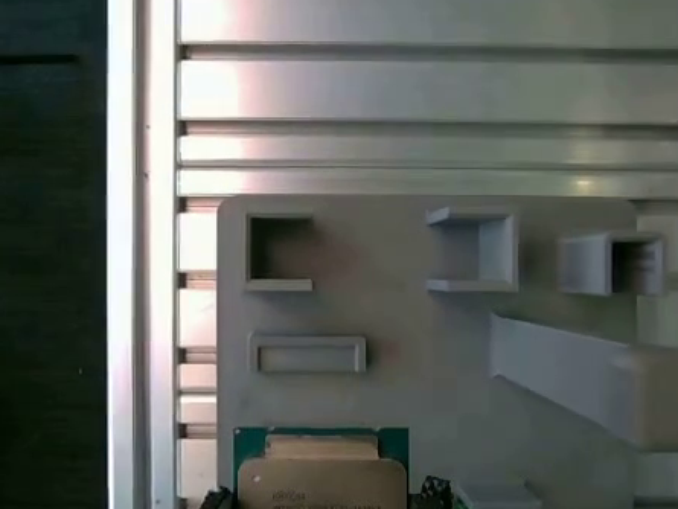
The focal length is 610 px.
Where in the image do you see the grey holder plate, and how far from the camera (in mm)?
[441, 345], 315 mm

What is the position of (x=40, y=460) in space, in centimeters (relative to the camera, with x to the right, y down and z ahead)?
(-56.8, 39.4, 108.7)

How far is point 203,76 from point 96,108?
2.955 feet

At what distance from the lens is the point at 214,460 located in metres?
0.31

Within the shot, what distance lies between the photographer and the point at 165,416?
1.012 feet

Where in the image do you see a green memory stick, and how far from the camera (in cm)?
(492,506), 29.5 cm

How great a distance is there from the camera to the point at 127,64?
308 mm

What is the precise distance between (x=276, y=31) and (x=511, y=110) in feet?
0.42

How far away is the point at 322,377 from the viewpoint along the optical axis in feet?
1.01

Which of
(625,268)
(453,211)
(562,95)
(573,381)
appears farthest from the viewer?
(562,95)

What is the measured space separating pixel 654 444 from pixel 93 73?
115.1 cm

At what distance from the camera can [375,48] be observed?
322mm

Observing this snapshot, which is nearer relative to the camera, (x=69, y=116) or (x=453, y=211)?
(x=453, y=211)

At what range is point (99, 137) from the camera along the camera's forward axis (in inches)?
43.62

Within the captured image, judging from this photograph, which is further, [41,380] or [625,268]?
[41,380]

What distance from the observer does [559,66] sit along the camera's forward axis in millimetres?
330

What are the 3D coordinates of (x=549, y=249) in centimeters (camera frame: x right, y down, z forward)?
(10.8, -0.2, 32.2)

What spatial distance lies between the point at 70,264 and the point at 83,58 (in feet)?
1.27

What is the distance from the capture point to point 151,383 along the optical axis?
1.016 ft
